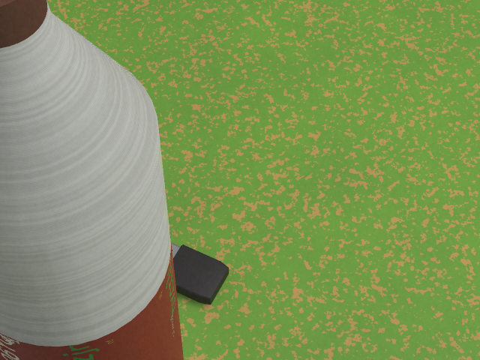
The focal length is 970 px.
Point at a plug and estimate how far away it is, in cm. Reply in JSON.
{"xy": [197, 274], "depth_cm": 56.3}
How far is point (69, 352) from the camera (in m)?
0.39
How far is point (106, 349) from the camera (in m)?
0.39
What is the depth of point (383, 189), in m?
0.61
